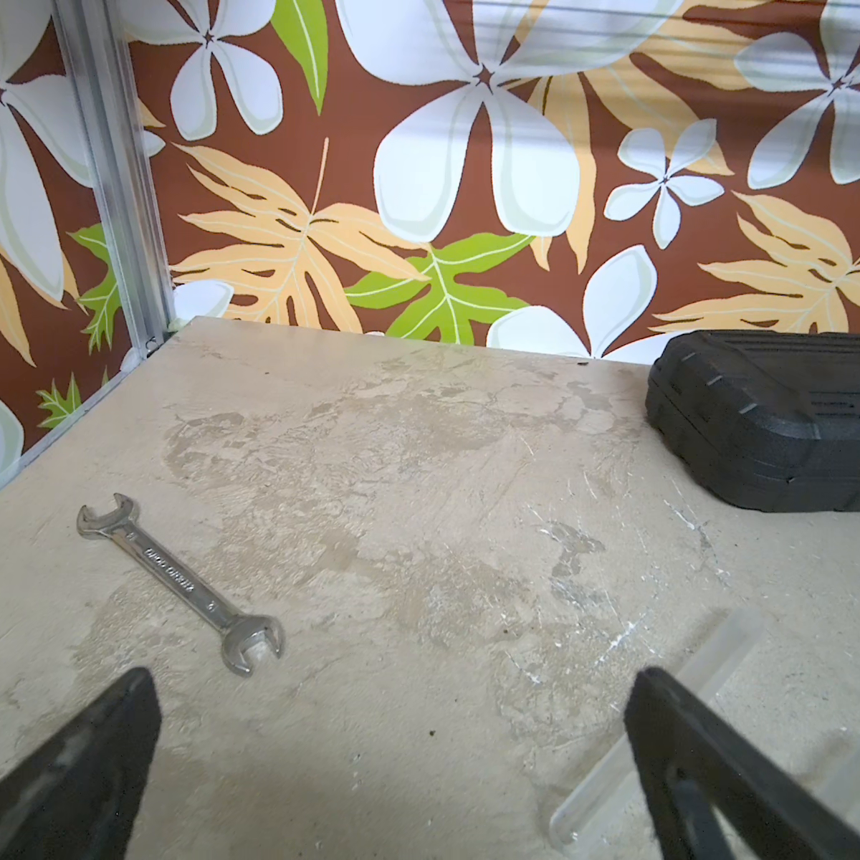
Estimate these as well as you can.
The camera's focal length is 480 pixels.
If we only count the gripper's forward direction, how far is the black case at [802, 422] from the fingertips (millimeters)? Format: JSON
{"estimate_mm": 194}

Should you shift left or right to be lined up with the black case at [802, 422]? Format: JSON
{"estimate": "right"}

